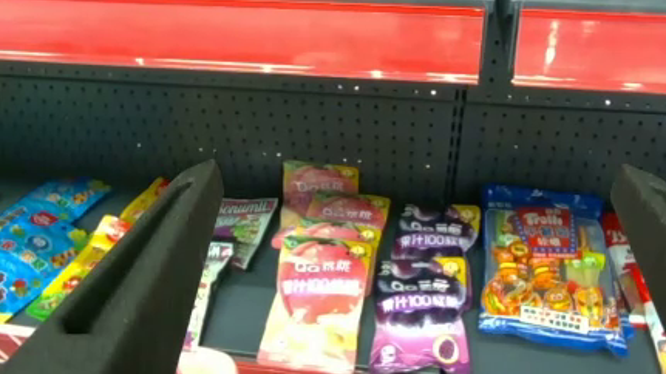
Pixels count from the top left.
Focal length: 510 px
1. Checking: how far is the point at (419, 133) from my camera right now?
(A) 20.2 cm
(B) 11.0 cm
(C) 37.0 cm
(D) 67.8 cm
(D)
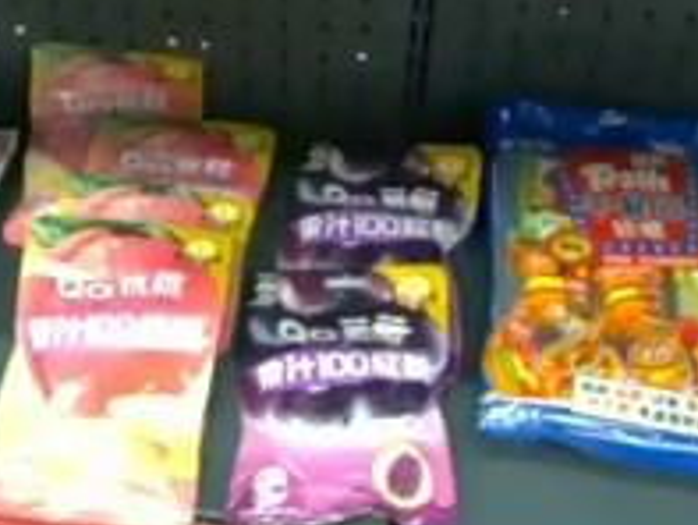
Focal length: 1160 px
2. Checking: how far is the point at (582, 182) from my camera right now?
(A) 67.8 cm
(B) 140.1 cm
(A)
